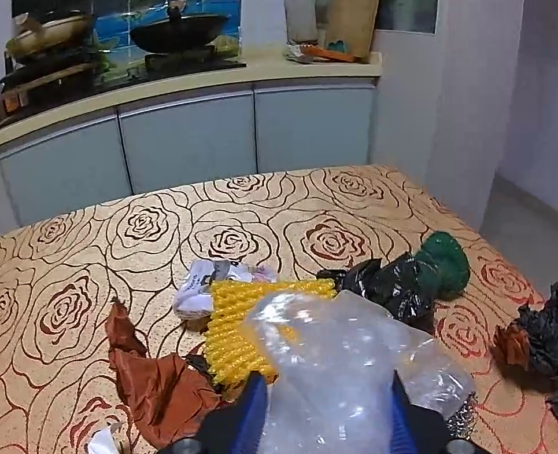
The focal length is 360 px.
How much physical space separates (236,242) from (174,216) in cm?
10.1

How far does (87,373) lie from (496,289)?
0.342 m

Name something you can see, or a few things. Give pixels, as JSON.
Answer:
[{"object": "clear plastic bag", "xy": [350, 373]}]

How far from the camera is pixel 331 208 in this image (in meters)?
0.400

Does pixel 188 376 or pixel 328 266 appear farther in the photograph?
pixel 328 266

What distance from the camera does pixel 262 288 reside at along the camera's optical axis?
0.692 ft

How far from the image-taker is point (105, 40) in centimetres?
114.3

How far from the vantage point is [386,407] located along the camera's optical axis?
0.342 ft

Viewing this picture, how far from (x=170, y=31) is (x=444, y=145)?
834 mm

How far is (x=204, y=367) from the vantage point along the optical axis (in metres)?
0.193

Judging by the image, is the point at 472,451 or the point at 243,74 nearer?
the point at 472,451

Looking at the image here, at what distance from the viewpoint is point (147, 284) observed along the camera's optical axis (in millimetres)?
296

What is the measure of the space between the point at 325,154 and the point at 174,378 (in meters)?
0.994

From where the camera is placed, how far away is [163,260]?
1.065 feet

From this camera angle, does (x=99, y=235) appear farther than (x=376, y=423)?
Yes

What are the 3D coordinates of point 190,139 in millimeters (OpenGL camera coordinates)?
(-239, 242, -929)

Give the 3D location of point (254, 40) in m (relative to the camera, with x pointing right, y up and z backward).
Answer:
(-0.122, 0.788, -1.357)

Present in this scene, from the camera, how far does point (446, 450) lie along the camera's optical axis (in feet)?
0.210
